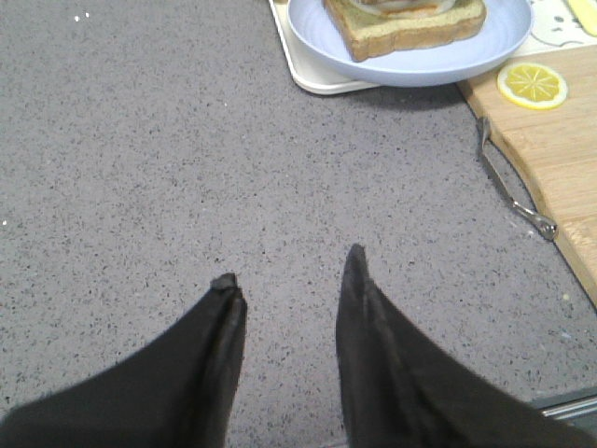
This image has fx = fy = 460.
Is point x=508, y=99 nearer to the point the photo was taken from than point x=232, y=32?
yes
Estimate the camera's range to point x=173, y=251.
around 13.0 inches
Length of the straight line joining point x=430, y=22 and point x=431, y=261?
around 9.0 inches
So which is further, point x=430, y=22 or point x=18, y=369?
point x=430, y=22
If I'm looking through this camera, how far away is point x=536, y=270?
around 12.3 inches
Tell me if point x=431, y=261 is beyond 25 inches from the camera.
no
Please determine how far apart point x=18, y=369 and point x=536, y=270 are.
around 13.4 inches
